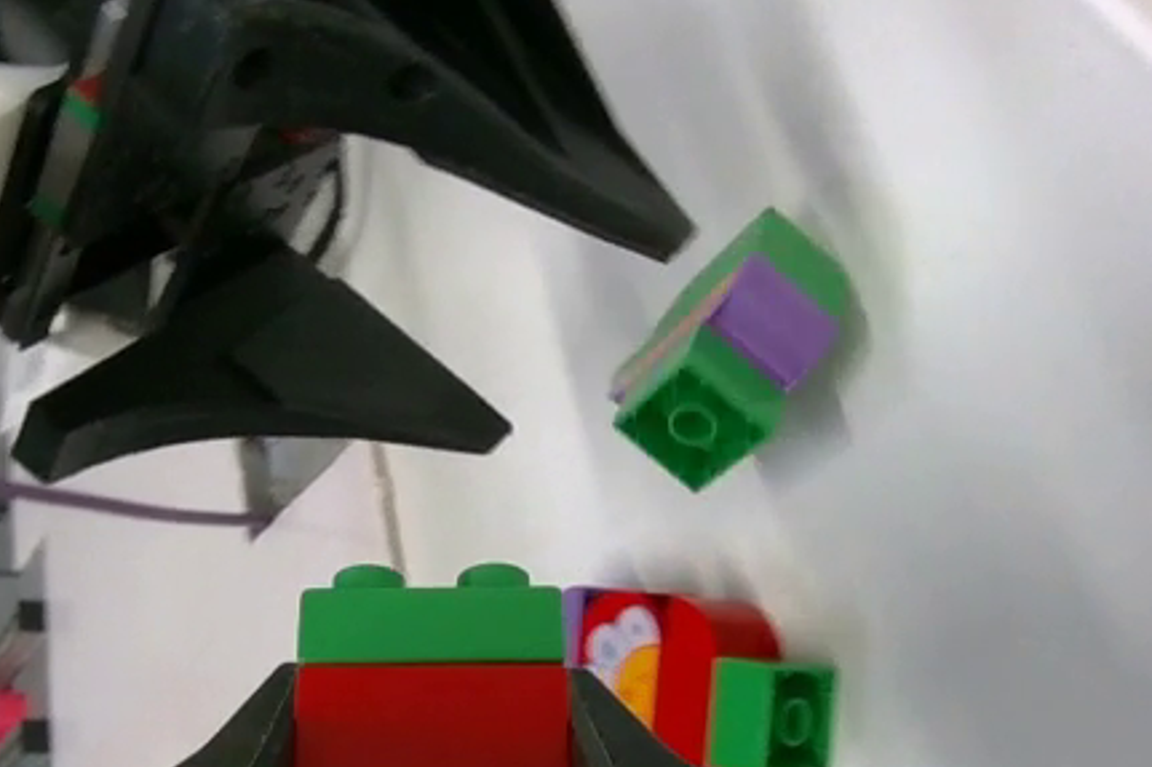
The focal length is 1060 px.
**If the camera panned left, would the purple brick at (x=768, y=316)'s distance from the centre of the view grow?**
yes

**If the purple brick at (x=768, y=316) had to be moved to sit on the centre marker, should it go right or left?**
left

